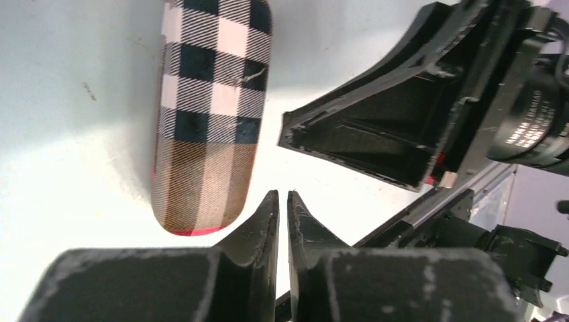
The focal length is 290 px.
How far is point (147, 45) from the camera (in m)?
0.17
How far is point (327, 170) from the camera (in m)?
0.28
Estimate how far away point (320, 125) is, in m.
0.16
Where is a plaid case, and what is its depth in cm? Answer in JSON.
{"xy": [216, 30], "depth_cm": 14.9}
